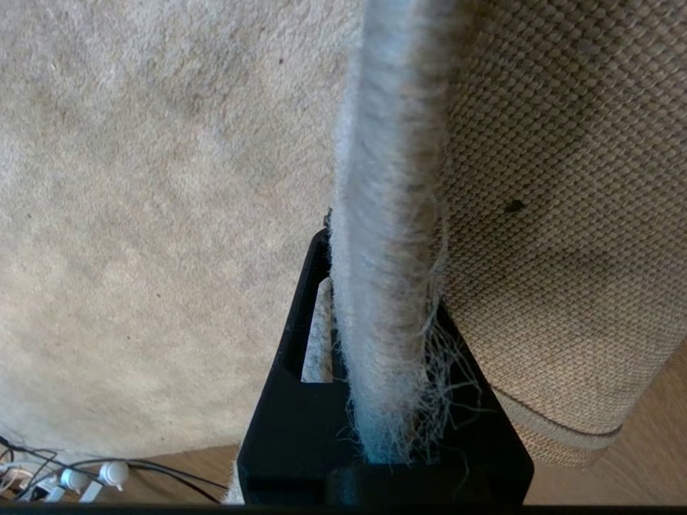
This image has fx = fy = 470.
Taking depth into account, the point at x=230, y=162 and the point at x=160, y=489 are 0.83 m apart.
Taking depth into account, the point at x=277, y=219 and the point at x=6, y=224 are 0.29 m apart.
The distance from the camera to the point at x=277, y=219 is 0.31 m.
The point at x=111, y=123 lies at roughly 0.30 m from the camera.
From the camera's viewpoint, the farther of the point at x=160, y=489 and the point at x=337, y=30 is the point at x=160, y=489.
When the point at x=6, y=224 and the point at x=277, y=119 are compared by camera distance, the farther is the point at x=6, y=224.
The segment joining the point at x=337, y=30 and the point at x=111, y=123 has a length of 0.17 m.
